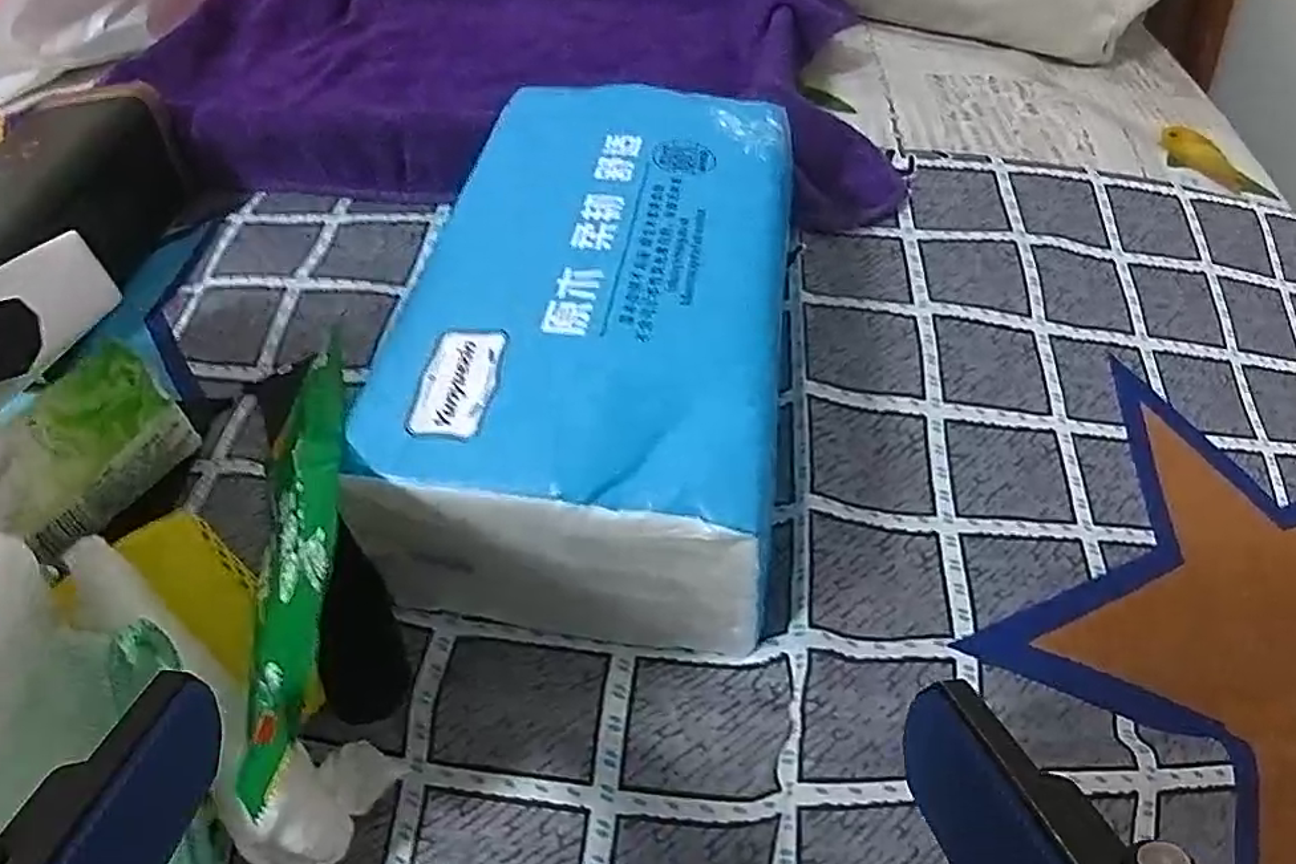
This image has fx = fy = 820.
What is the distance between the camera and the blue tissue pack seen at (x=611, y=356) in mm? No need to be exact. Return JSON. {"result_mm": 164}
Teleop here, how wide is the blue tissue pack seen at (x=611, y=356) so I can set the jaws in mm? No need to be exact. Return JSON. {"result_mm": 90}
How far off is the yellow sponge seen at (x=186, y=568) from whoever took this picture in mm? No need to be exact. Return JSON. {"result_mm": 177}
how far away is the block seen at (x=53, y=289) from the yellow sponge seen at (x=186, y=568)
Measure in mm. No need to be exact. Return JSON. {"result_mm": 100}
